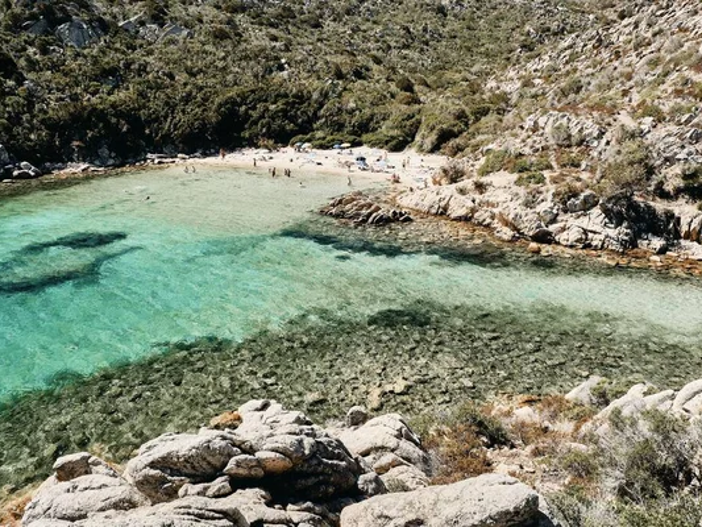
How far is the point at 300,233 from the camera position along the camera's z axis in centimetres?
3694

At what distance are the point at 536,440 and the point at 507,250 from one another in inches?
816

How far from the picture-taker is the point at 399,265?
30.8 m

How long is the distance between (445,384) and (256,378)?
727cm

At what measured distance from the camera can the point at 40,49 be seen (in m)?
75.9

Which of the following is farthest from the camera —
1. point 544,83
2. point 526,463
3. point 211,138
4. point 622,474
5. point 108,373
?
point 211,138

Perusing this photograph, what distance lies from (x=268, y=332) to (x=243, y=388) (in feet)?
14.7

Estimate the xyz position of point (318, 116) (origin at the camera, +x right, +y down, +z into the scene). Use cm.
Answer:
(-527, -2336, 7694)

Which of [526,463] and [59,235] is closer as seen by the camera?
[526,463]

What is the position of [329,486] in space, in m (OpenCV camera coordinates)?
(-0.41, 4.29, 9.31)

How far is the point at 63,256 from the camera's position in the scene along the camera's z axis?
3220 cm

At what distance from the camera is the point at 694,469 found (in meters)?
10.2

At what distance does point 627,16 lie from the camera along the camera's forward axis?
6120cm

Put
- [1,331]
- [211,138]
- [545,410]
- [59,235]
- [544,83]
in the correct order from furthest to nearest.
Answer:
[211,138] > [544,83] > [59,235] > [1,331] > [545,410]

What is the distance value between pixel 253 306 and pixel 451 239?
55.2 feet

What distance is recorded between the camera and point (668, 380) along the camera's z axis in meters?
18.6

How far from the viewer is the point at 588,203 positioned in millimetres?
34748

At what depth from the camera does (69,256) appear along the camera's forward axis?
32212 mm

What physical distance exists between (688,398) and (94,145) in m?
70.7

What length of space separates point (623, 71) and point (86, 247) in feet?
165

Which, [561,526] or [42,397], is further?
[42,397]

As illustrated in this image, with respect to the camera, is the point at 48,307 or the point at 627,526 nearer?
the point at 627,526

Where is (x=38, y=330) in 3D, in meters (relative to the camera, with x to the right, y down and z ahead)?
(-14.82, 3.15, 22.58)
